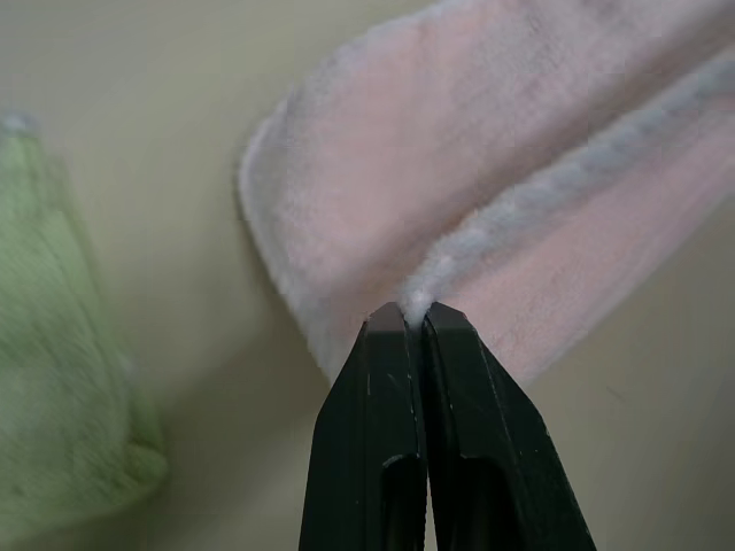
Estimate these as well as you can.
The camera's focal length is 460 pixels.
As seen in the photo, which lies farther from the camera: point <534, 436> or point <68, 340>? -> point <68, 340>
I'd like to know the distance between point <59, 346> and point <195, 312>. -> approximately 0.046 m
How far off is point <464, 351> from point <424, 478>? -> approximately 0.021 m
